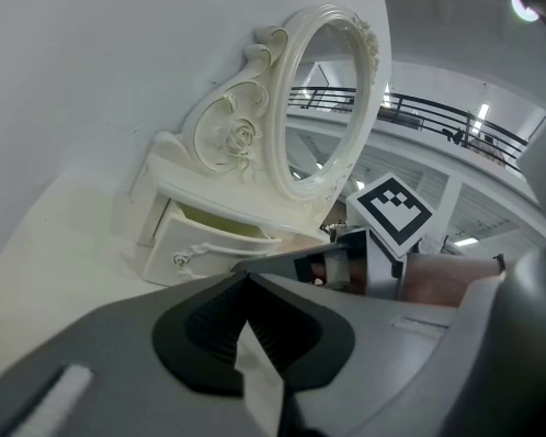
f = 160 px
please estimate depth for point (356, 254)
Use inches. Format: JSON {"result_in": 5}
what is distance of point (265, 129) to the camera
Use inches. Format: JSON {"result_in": 12}
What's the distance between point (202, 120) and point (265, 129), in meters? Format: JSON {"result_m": 0.14}
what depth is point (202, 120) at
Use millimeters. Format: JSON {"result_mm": 212}
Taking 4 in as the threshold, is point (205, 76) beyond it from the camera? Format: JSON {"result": true}
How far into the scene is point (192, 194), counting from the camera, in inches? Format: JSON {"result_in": 6}
